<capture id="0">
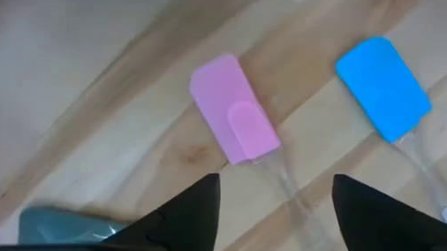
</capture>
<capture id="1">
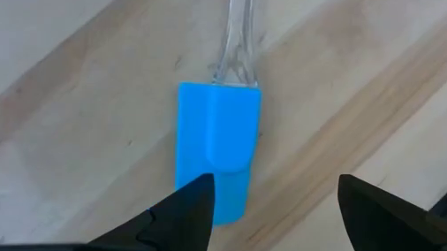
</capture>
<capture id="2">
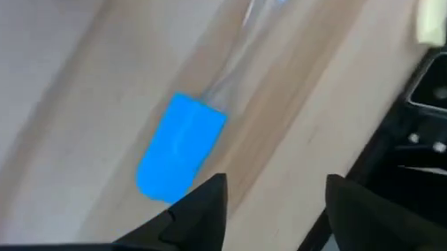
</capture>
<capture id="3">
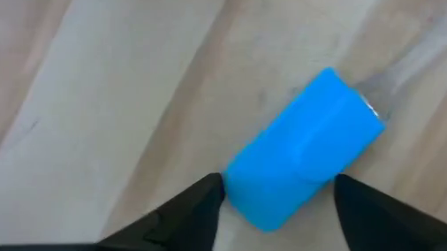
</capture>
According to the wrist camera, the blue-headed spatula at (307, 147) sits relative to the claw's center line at 2 cm up.
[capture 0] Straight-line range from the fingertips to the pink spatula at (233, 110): 6 cm.
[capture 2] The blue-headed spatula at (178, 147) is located 8 cm from the end effector's fingertips.
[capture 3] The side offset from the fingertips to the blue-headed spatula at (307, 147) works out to 1 cm to the right.
